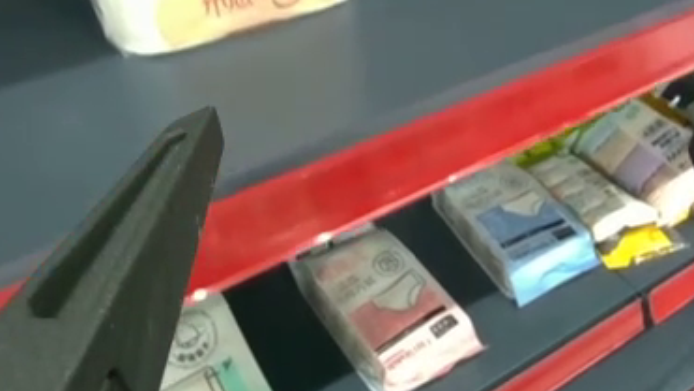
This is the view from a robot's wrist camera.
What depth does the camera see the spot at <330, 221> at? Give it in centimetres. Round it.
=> 33 centimetres
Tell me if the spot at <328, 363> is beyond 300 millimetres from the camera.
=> yes
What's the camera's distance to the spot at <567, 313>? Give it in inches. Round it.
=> 28 inches
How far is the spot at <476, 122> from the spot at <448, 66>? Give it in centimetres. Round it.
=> 4 centimetres
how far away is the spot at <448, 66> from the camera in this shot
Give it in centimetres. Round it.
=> 34 centimetres
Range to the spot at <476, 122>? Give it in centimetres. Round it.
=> 34 centimetres
